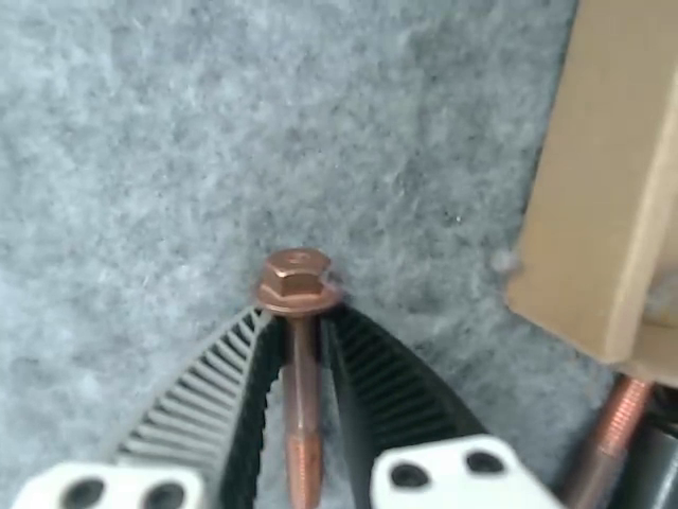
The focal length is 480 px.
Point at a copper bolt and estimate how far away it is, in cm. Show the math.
Pixel: (591, 477)
Opposite edges: (592, 436), (624, 452)
Size in pixels = √((624 - 592)² + (452 - 436)²) = 36 px
Actual size ≈ 1.0 cm
Depth = focal length × actual size / size in pixels = 480 × 1.0 / 36 = 13.3 cm
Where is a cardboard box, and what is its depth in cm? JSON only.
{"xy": [599, 238], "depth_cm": 9.0}
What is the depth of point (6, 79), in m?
0.105
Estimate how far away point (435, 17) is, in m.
0.105
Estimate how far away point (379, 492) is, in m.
0.070
